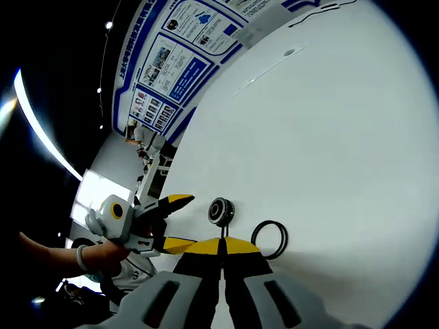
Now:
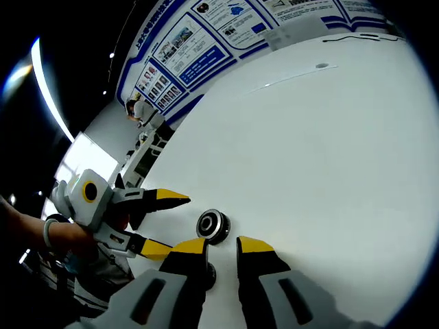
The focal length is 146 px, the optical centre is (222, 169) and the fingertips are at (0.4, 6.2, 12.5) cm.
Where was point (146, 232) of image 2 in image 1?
[166, 233]
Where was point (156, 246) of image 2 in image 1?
[176, 241]
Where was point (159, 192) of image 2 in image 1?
[170, 198]
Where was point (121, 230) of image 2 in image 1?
[146, 236]
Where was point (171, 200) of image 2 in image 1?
[181, 200]
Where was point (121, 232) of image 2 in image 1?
[146, 237]
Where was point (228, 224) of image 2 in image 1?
[232, 207]
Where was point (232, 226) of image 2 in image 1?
[237, 208]
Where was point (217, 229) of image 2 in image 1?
[222, 213]
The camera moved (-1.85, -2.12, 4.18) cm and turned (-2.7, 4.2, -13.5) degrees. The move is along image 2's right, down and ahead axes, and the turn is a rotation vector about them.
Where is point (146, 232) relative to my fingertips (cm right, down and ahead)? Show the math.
In image 1: (166, 233)
Lens distortion: too large to triangulate
Depth ≈ 29.4 cm
Right of the camera ≈ -18.3 cm
Down from the camera ≈ 15.1 cm
Offset = (right, down, depth) - fingertips = (-18.3, 15.1, 29.4) - (0.4, 6.2, 12.5) = (-18.7, 8.9, 16.9) cm
Is that point where the fingertips would close? no
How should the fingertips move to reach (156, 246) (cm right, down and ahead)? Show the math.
In image 1: (176, 241)
Lens distortion: too large to triangulate
Depth ≈ 13.5 cm
Right of the camera ≈ -7.4 cm
Down from the camera ≈ 8.6 cm
Offset = (right, down, depth) - fingertips = (-7.4, 8.6, 13.5) - (0.4, 6.2, 12.5) = (-7.8, 2.4, 1.0) cm
Is that point where the fingertips would close? no
